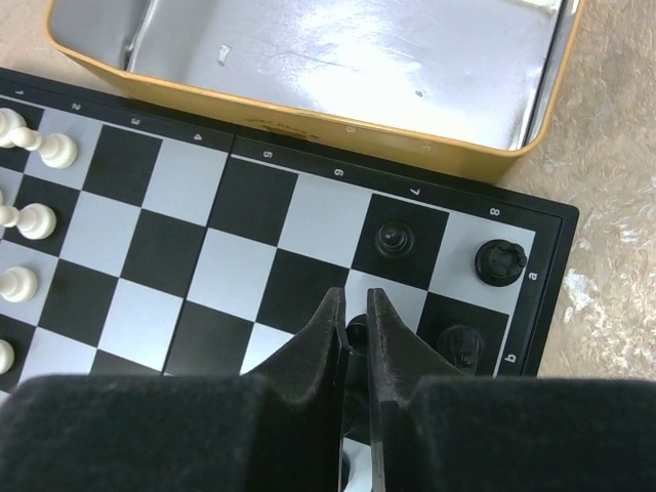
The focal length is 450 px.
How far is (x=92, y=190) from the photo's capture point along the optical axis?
0.675 feet

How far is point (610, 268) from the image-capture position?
169mm

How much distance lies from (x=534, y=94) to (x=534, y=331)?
0.10 m

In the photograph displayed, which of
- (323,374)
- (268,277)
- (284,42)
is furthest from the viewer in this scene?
(284,42)

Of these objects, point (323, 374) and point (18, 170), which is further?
point (18, 170)

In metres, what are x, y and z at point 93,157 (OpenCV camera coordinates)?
(-0.105, -0.040, 0.208)

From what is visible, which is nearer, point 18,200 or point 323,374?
point 323,374

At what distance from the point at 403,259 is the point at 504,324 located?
0.04 metres

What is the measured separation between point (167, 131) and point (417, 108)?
0.360 ft

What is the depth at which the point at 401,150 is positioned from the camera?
16.0cm

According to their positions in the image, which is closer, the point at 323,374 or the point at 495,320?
the point at 323,374

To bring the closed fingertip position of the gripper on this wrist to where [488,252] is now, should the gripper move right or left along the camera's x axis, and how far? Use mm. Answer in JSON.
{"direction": "right", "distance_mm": 45}

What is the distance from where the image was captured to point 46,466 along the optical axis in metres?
0.03

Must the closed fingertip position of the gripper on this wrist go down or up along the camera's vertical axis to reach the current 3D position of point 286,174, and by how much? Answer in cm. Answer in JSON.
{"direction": "up", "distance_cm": 4.7}

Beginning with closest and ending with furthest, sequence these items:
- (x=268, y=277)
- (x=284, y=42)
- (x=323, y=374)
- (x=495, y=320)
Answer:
(x=323, y=374), (x=495, y=320), (x=268, y=277), (x=284, y=42)

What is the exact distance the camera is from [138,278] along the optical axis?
0.643 ft

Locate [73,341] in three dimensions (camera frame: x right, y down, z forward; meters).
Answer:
(-0.110, 0.042, 0.199)

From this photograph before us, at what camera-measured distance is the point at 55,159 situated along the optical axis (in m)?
0.20

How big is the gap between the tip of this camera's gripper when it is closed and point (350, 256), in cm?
3.1

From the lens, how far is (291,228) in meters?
0.18

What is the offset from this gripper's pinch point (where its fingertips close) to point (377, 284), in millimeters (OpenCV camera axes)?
(10, -3, 24)

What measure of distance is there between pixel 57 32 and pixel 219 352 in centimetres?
13.9

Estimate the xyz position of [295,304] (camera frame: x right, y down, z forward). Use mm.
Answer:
(-13, 24, 179)

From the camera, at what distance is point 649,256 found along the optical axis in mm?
166

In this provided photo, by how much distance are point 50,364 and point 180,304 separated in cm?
6.6

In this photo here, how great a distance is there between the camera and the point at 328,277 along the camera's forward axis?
0.18 metres
